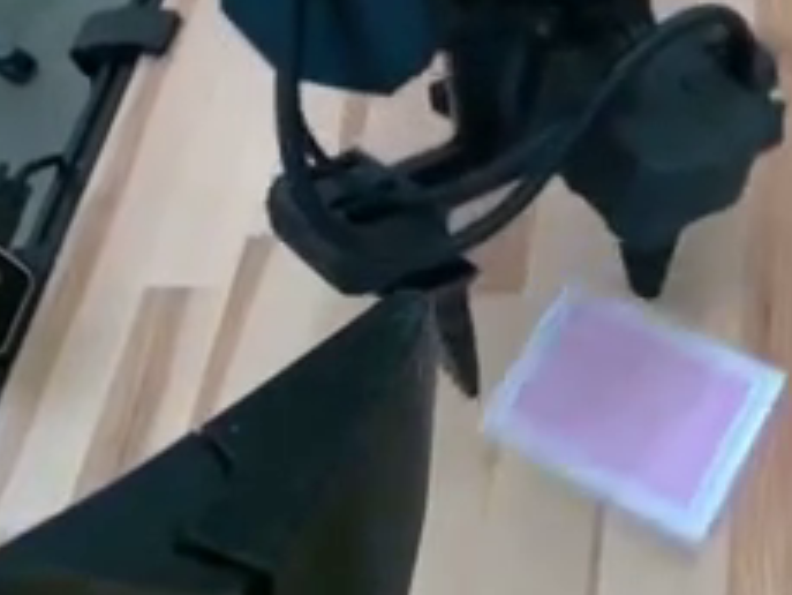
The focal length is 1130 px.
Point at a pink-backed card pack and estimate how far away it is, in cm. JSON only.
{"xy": [627, 406], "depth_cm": 41.1}
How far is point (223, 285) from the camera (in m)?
0.497
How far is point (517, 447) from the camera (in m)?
0.419
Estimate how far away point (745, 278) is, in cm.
43.7
